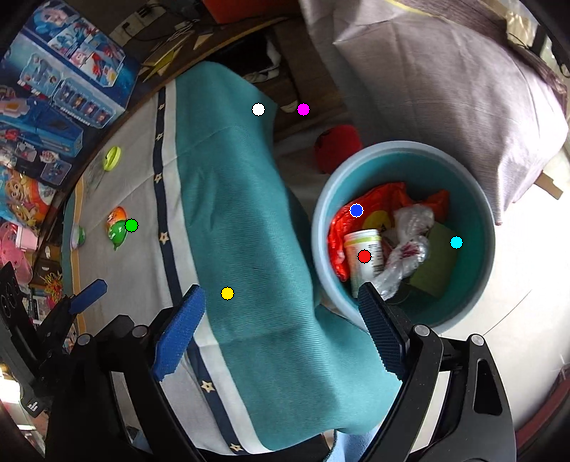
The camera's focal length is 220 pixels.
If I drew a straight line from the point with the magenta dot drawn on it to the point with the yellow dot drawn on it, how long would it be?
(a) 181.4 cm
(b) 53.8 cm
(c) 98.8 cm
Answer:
(b)
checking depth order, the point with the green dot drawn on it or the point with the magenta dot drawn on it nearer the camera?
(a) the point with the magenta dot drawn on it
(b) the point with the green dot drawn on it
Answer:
(b)
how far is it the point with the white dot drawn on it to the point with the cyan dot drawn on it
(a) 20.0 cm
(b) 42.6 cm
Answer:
(b)
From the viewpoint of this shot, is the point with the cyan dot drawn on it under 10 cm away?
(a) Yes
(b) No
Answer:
(b)
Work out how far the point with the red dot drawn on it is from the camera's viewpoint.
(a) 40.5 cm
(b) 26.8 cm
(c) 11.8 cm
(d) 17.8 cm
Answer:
(b)
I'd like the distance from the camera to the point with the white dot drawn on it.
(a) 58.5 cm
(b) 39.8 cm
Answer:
(b)
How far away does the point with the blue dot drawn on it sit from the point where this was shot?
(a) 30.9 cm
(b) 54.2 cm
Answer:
(a)
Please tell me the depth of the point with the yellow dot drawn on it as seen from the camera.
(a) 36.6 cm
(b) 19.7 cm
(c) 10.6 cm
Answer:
(b)
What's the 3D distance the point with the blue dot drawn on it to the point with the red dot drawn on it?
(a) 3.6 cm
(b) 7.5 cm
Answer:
(b)
